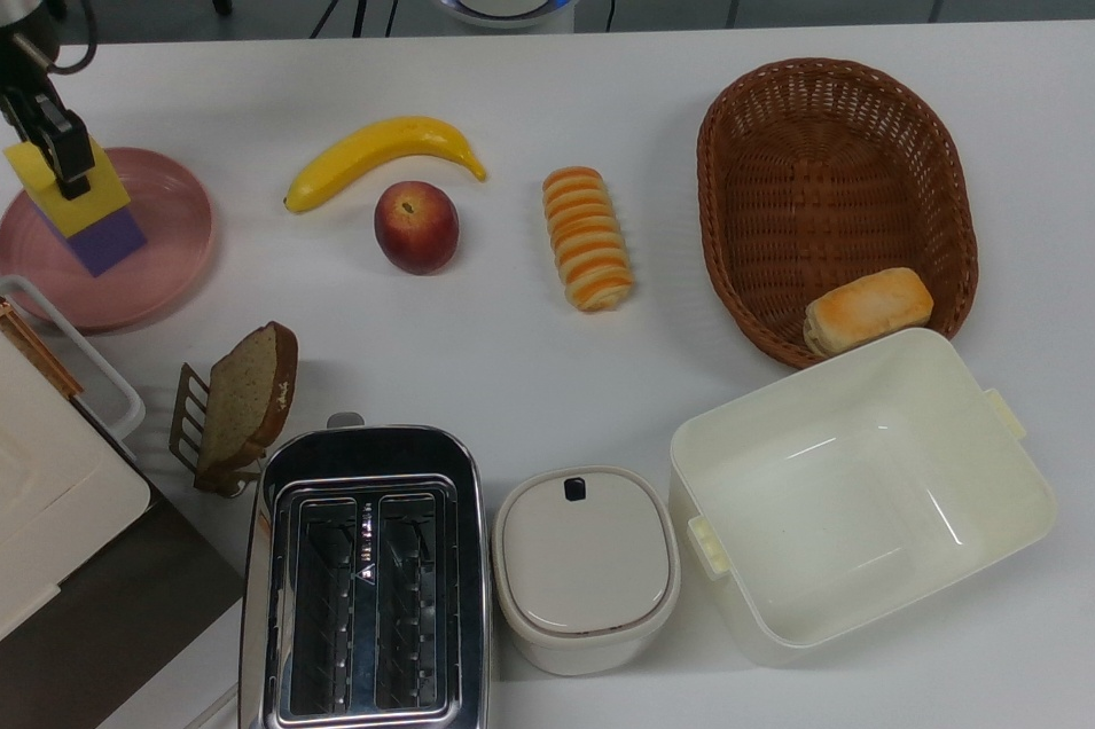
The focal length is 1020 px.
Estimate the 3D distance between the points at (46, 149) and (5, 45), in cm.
10.1
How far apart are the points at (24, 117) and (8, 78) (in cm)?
4.8
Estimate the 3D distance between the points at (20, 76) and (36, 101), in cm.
2.6
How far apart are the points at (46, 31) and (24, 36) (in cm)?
2.2
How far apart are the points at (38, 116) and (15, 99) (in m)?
0.026
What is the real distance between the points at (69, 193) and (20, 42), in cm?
15.0
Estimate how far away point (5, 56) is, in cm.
71.7
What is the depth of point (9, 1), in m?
0.685
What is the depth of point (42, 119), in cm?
78.0
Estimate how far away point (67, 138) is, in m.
0.762
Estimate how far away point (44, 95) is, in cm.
75.9
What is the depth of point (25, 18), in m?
0.715
